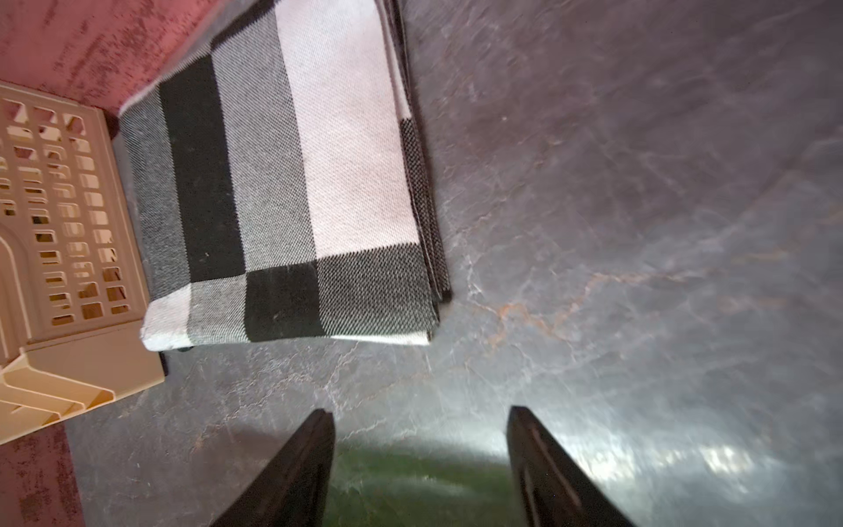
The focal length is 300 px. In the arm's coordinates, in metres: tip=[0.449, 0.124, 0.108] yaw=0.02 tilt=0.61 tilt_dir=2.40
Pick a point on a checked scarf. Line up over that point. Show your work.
Checked scarf: at (282, 183)
Going straight down, the gripper lands at: (490, 341)
Error right in the image ≈ -0.150 m
Error up in the image ≈ 0.096 m
Image right, in the arm's axes = (cos(yaw), sin(yaw)) = (cos(0.02), sin(0.02)) = (1.000, 0.020)
Image up, in the arm's axes = (-sin(yaw), cos(yaw)) = (-0.020, 1.000)
Move = error right × image right + error up × image up = -0.150 × (1.000, 0.020) + 0.096 × (-0.020, 1.000) = (-0.152, 0.093) m
New position = tip + move = (0.449, 0.124) + (-0.152, 0.093) = (0.297, 0.217) m
Distance to move = √((-0.152)² + 0.093²) = 0.178 m
Lined up already (within 0.02 m)? 0.178 ≥ 0.02, so no
